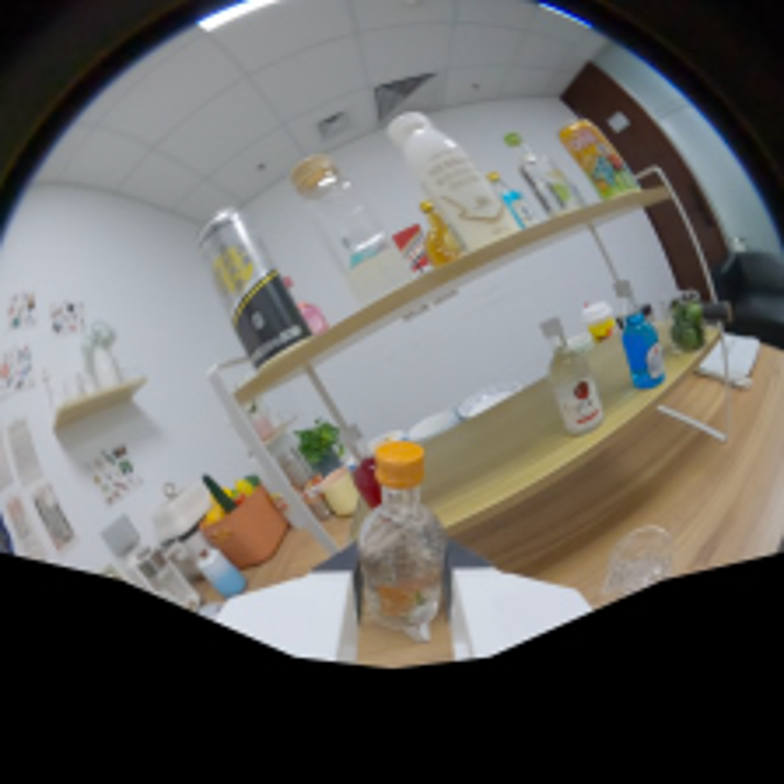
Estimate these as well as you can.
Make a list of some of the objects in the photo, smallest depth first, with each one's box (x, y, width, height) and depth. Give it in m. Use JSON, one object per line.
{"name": "clear glass liquor bottle", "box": [504, 133, 80, 84], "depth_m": 0.182}
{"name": "white plastic bottle", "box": [388, 112, 130, 140], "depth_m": 0.185}
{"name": "blue bottle", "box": [623, 312, 42, 76], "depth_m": 0.197}
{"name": "black and silver can", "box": [200, 210, 112, 158], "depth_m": 0.204}
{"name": "blue bottle", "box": [196, 550, 49, 48], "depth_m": 0.494}
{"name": "brown basket", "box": [200, 486, 90, 81], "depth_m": 0.607}
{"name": "green potted plant", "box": [294, 420, 49, 56], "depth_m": 1.421}

